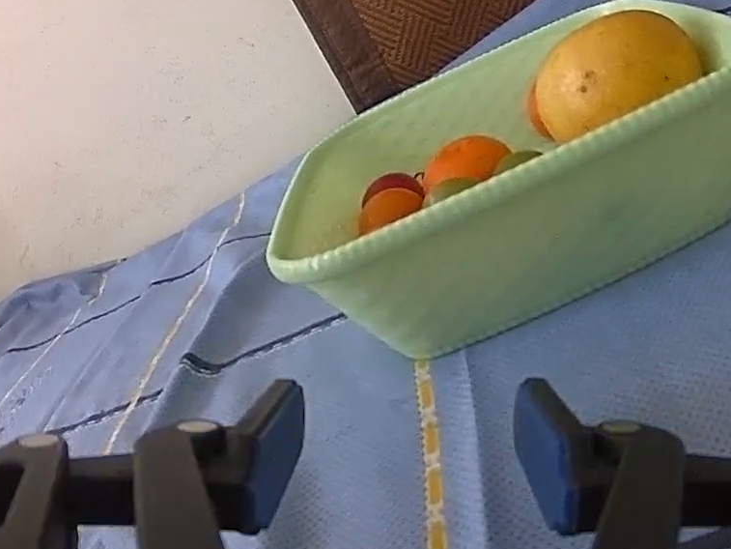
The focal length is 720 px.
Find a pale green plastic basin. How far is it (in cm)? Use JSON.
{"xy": [483, 261], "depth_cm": 20.7}
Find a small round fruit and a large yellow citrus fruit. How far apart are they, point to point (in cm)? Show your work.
Small round fruit: at (467, 157), depth ≈ 28.7 cm
Large yellow citrus fruit: at (623, 60), depth ≈ 22.8 cm
Difference across the image ≈ 5.5 cm
Depth difference = 28.7 - 22.8 = 5.9 cm
Distance = √(difference across the image² + depth difference²) = √(5.5² + 5.9²) = 8.1 cm
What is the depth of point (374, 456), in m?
0.202
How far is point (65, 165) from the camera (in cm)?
55.7
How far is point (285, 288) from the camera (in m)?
0.346
